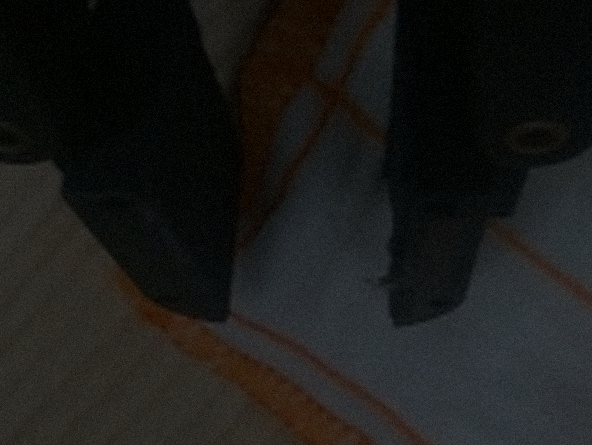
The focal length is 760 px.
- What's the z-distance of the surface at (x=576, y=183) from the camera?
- Roughly 0.093 m.
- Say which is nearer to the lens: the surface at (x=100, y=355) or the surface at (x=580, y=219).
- The surface at (x=580, y=219).
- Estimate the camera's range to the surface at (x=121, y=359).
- Roughly 0.130 m.
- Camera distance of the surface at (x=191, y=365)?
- Roughly 0.128 m.
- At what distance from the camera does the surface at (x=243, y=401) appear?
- Roughly 0.128 m.
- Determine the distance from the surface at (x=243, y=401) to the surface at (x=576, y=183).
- Roughly 0.066 m.
